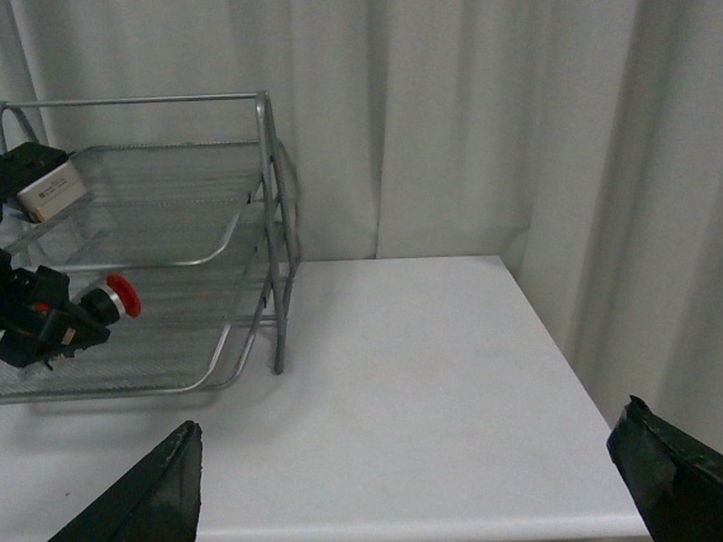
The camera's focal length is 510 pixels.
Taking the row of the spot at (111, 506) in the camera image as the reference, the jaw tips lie above it.
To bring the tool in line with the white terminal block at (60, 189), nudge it left.
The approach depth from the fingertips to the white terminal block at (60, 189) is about 24.8cm.
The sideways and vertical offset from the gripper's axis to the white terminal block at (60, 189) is 19.7cm left and 2.6cm down.
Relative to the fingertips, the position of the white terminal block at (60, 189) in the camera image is higher.
